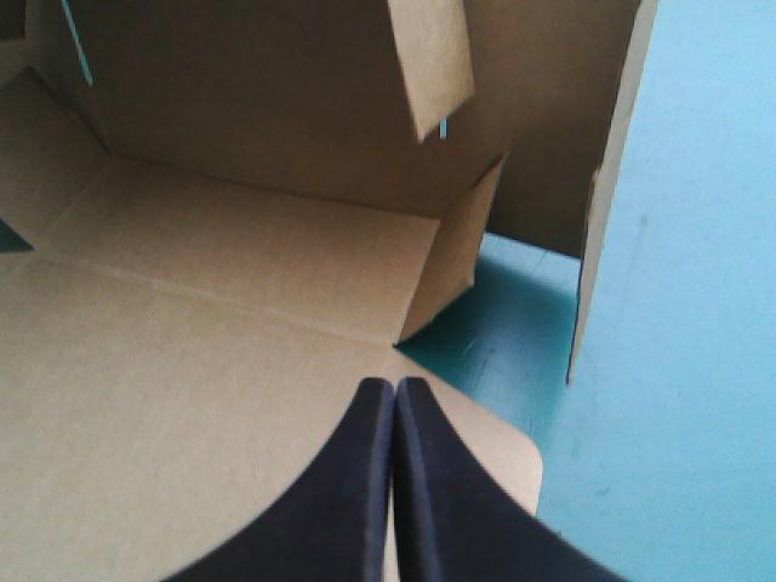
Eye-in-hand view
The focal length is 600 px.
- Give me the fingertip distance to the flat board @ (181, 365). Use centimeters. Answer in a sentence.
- The flat board @ (181, 365) is located 28.2 cm from the end effector's fingertips.
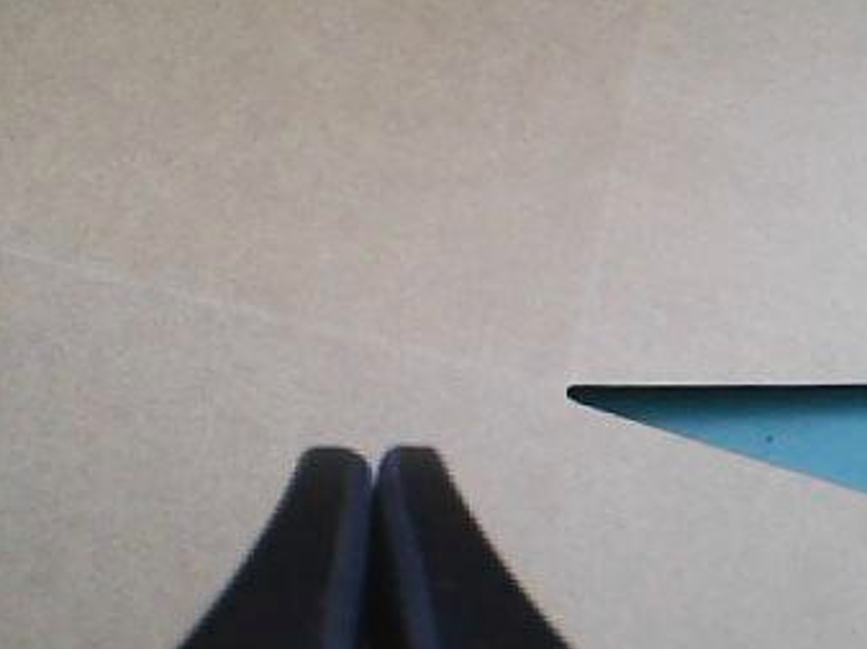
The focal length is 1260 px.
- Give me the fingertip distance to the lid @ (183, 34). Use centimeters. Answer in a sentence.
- The lid @ (183, 34) is located 18.7 cm from the end effector's fingertips.
